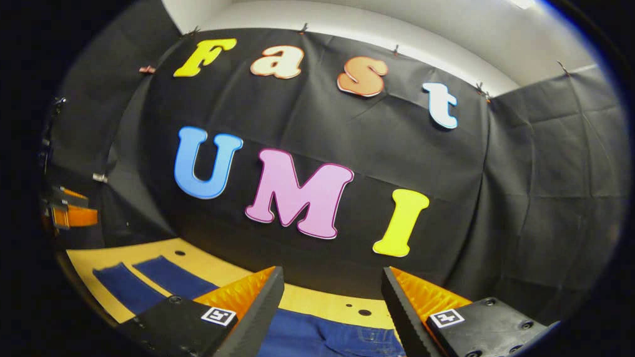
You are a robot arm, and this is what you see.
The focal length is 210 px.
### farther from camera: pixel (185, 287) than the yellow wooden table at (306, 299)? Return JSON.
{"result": false}

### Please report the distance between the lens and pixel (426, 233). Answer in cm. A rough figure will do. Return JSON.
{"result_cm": 71}

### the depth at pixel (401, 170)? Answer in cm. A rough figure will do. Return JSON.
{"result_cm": 72}

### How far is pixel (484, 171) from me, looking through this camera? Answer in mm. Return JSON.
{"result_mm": 707}

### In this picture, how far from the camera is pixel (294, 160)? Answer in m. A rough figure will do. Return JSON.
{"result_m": 0.75}

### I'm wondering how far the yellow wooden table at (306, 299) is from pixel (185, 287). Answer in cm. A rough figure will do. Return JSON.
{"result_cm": 46}

